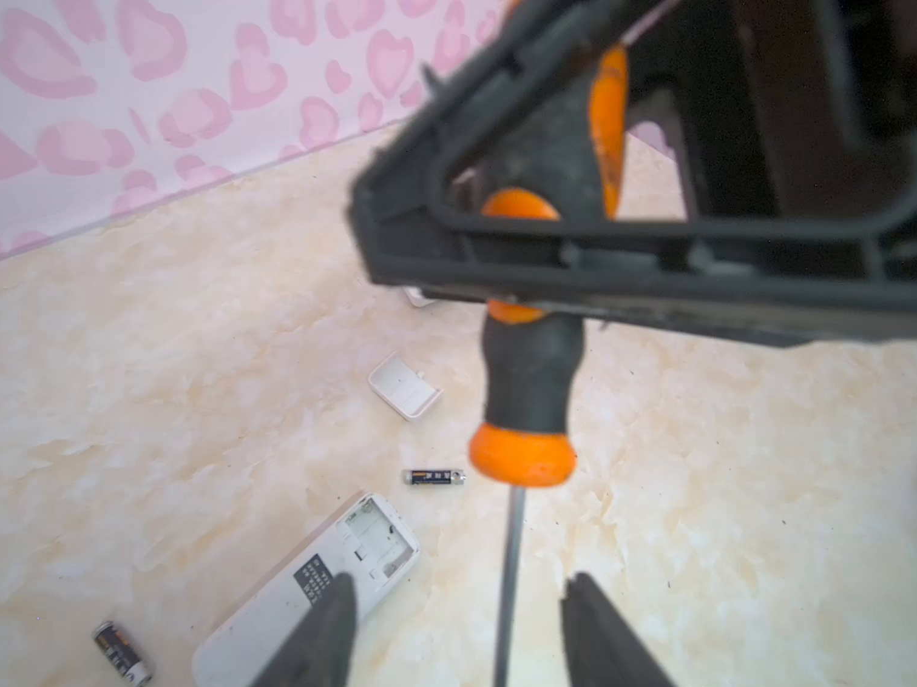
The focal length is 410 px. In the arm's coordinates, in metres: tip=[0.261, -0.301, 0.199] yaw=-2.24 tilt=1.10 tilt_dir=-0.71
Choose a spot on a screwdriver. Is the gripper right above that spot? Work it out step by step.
Screwdriver: pixel (524, 418)
Where the gripper would land: (431, 650)
Error right in the image ≈ 0.009 m
Error up in the image ≈ 0.020 m
Image right, in the arm's axes = (cos(yaw), sin(yaw)) = (cos(-2.24), sin(-2.24)) = (-0.620, -0.784)
Image up, in the arm's axes = (-sin(yaw), cos(yaw)) = (0.784, -0.620)
Move = error right × image right + error up × image up = 0.009 × (-0.620, -0.784) + 0.020 × (0.784, -0.620) = (0.010, -0.019) m
Goal = tip + move = (0.261, -0.301) + (0.010, -0.019) = (0.271, -0.320) m
Length of the move = √(0.010² + (-0.019)²) = 0.021 m
Lined up (within 0.02 m)? 0.021 ≥ 0.02, so no
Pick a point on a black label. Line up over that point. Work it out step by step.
Black label: pixel (314, 577)
Where the gripper would land: (431, 650)
Error right in the image ≈ -0.073 m
Error up in the image ≈ 0.036 m
Image right, in the arm's axes = (cos(yaw), sin(yaw)) = (cos(-2.24), sin(-2.24)) = (-0.620, -0.784)
Image up, in the arm's axes = (-sin(yaw), cos(yaw)) = (0.784, -0.620)
Move = error right × image right + error up × image up = -0.073 × (-0.620, -0.784) + 0.036 × (0.784, -0.620) = (0.073, 0.035) m
Goal = tip + move = (0.261, -0.301) + (0.073, 0.035) = (0.334, -0.266) m
Length of the move = √(0.073² + 0.035²) = 0.081 m
Lined up before the move (within 0.02 m)? 0.081 ≥ 0.02, so no
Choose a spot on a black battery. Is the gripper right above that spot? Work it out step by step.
Black battery: pixel (111, 640)
Where the gripper would land: (431, 650)
Error right in the image ≈ -0.184 m
Error up in the image ≈ 0.006 m
Image right, in the arm's axes = (cos(yaw), sin(yaw)) = (cos(-2.24), sin(-2.24)) = (-0.620, -0.784)
Image up, in the arm's axes = (-sin(yaw), cos(yaw)) = (0.784, -0.620)
Move = error right × image right + error up × image up = -0.184 × (-0.620, -0.784) + 0.006 × (0.784, -0.620) = (0.119, 0.141) m
Goal = tip + move = (0.261, -0.301) + (0.119, 0.141) = (0.380, -0.160) m
Length of the move = √(0.119² + 0.141²) = 0.185 m
Lined up (within 0.02 m)? 0.185 ≥ 0.02, so no
